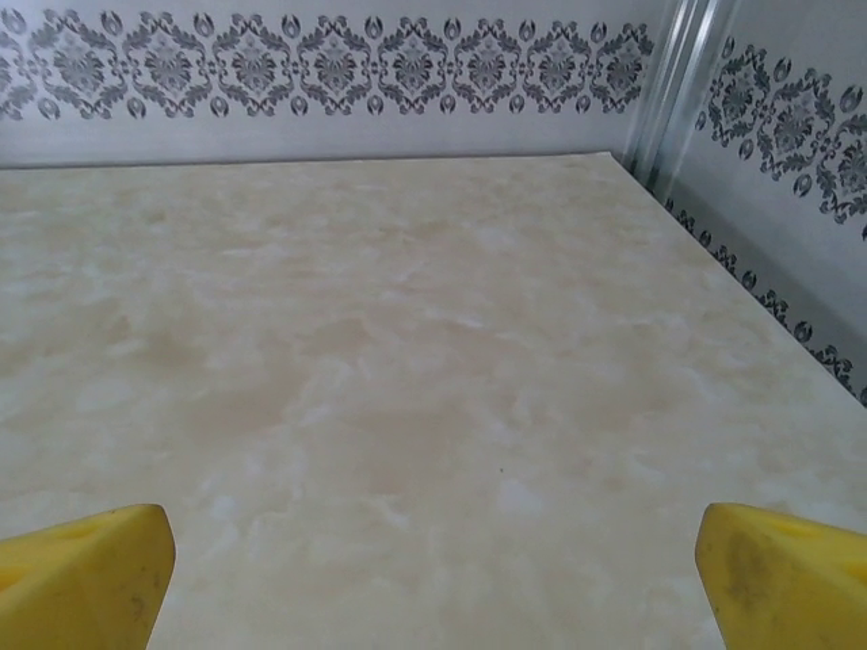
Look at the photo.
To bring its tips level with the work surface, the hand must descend 10.0 centimeters.
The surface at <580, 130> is 1.9 centimeters above the work surface.
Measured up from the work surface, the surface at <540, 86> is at 5.6 centimeters.
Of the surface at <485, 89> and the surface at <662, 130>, the surface at <485, 89> is higher.
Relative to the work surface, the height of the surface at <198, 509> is 0.0 centimeters.
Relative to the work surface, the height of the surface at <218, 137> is 1.8 centimeters.
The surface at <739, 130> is 5.2 centimeters above the work surface.
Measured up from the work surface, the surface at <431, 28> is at 9.7 centimeters.
